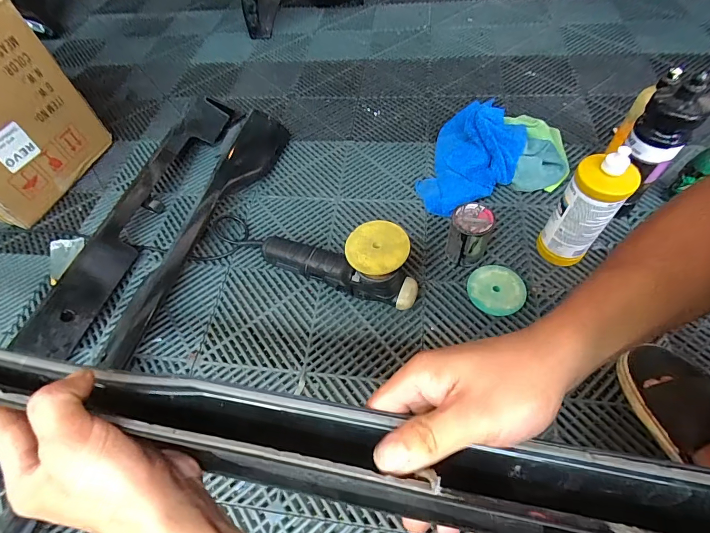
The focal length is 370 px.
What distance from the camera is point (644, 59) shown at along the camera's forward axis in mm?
1015

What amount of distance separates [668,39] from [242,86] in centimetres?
121.4

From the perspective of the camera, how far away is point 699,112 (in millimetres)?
557

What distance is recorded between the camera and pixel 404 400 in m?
0.23

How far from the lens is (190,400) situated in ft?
0.83

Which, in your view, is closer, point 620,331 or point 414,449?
point 414,449

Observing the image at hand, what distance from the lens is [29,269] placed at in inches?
31.33

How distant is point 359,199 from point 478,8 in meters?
0.88

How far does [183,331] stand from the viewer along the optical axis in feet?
2.27

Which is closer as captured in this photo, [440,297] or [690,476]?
[690,476]

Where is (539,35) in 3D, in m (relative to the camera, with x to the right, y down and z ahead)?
(0.546, -0.684, 1.099)

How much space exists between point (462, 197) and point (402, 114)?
1.108 feet

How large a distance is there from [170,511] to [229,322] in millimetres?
510

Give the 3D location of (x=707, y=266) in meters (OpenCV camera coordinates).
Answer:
(0.235, 0.000, 0.250)

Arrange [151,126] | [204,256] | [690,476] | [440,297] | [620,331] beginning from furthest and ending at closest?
1. [151,126]
2. [204,256]
3. [440,297]
4. [620,331]
5. [690,476]

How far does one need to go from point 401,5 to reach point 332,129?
2.091 feet

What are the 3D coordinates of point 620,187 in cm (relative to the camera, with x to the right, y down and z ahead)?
(38.2, -11.4, 53.8)

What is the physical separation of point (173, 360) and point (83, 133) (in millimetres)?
658

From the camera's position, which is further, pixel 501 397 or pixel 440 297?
pixel 440 297

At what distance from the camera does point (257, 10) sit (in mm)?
1151

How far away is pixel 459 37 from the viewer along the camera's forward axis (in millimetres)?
1140

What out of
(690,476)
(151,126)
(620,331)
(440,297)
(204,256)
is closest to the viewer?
(690,476)

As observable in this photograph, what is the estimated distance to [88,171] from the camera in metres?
0.96
